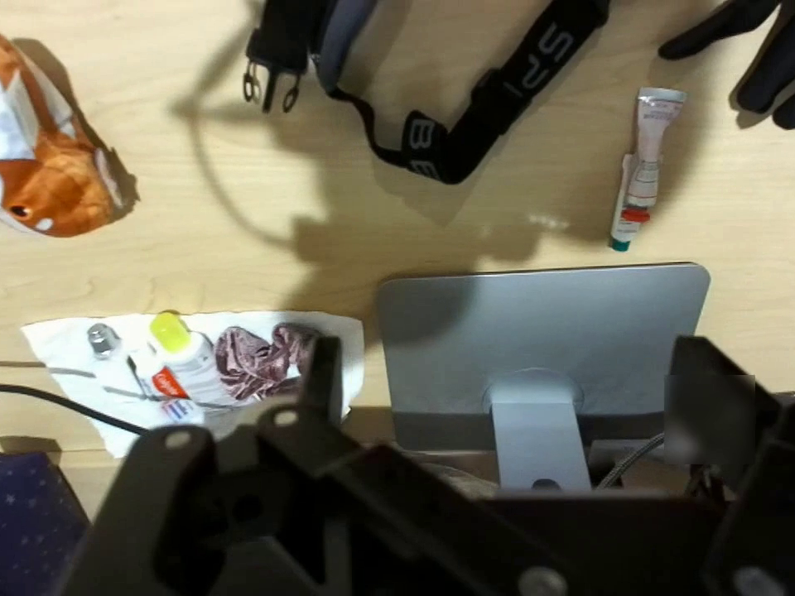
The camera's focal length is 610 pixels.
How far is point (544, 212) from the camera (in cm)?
41.6
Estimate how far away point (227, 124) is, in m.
0.380
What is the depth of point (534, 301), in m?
0.460
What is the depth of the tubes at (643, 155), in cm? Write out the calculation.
Actual span ≈ 10.9 cm
Opposite edges: (617, 251), (663, 88)
Span in pixels = √((663 - 617)² + (251 - 88)²) = 169 px
Distance from the camera = focal length × actual span / span in pixels = 610 × 10.9 / 169 = 39.3 cm
